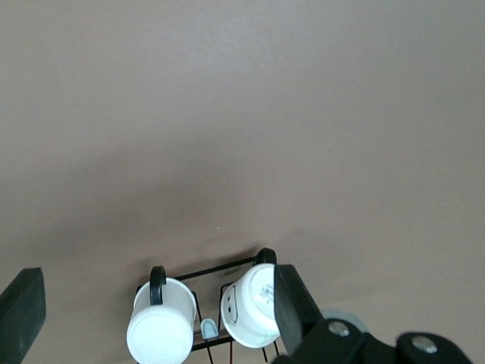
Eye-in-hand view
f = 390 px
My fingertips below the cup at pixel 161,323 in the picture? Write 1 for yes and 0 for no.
0
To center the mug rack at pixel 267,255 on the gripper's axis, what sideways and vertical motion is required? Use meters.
right: 0.135 metres; down: 0.171 metres
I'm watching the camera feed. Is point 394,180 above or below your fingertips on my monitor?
above
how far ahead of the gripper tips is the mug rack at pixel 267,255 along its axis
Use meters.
0.393 metres
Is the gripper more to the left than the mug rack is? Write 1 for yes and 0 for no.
1
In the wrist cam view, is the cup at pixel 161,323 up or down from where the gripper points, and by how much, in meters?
down: 0.225 metres
